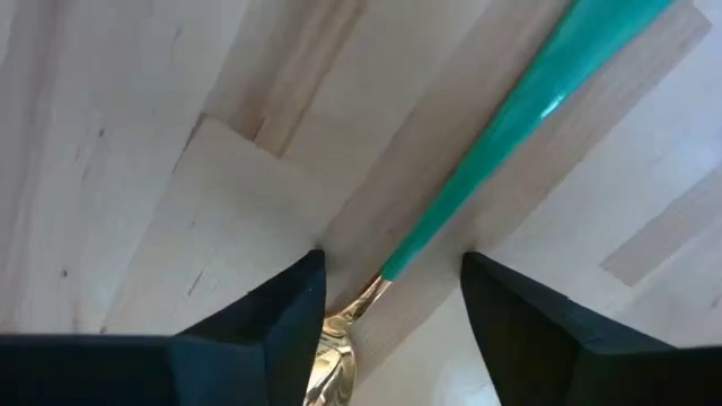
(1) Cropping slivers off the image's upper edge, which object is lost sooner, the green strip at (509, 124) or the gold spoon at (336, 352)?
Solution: The green strip.
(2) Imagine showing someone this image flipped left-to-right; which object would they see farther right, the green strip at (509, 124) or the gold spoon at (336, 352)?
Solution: The gold spoon.
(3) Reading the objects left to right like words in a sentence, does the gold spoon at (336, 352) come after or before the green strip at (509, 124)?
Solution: Before.
